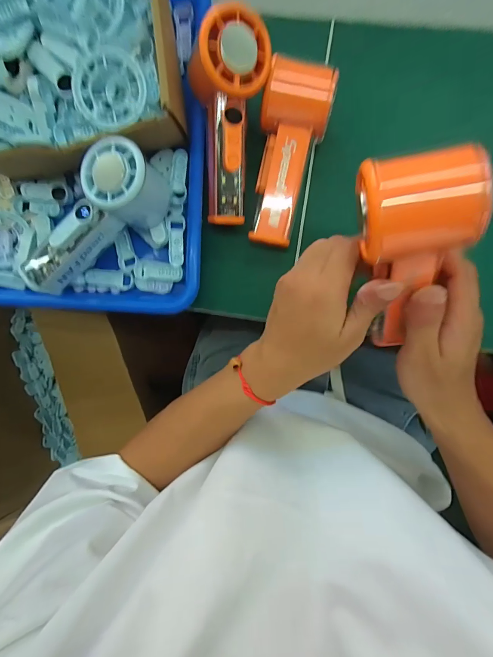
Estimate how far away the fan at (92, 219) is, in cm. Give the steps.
Endpoints: (131, 141), (44, 293)
Physical size ≈ 15.9 cm
Size in pixels = √((131 - 44)² + (293 - 141)²) = 175 px
Focal length ≈ 330 px
Distance from the camera = focal length × physical size / size in pixels = 330 × 15.9 / 175 = 30.0 cm
